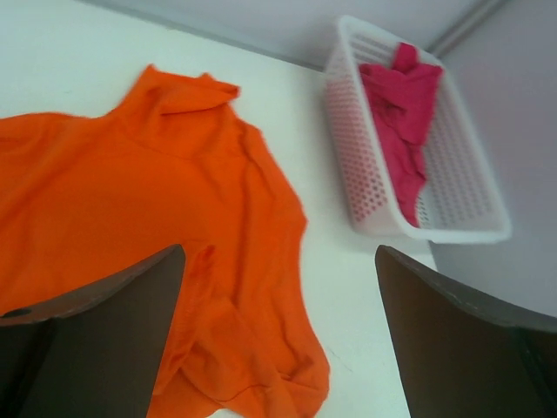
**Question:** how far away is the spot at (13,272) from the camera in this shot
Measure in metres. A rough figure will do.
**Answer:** 0.27

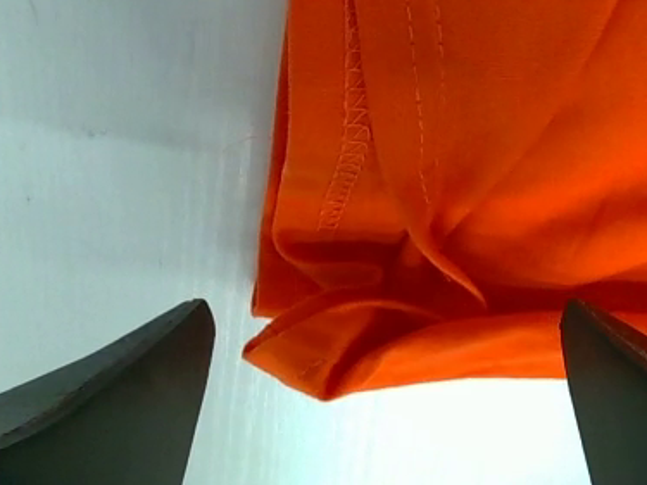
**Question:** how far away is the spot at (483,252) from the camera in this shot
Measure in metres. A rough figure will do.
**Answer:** 0.18

